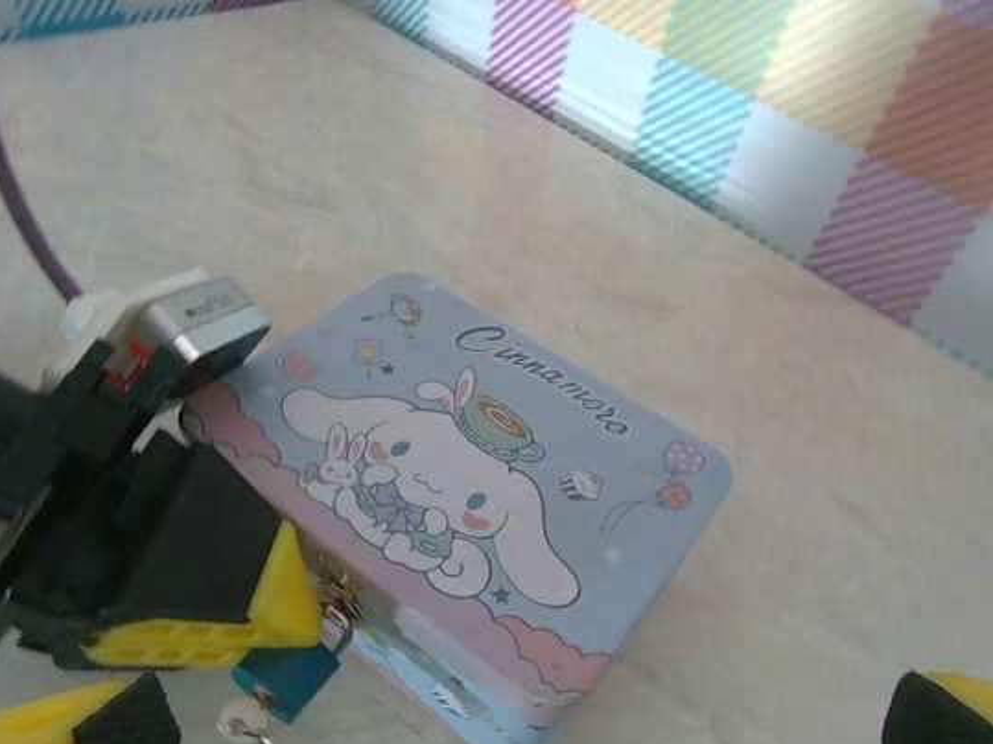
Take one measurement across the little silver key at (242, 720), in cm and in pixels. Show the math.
Real span ≈ 1.4 cm
Endpoints: (218, 718), (268, 723)
Apparent span = sqrt((268 - 218)^2 + (723 - 718)^2) = 50 px
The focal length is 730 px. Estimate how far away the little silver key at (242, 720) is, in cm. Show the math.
Distance from the camera = focal length * real span / apparent span = 730 * 1.4 / 50 = 20.4 cm
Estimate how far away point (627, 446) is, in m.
0.28
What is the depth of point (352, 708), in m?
0.27
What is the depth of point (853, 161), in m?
0.49
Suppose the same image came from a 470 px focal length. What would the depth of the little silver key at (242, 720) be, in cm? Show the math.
Distance from the camera = focal length * real span / apparent span = 470 * 1.4 / 50 = 13.2 cm
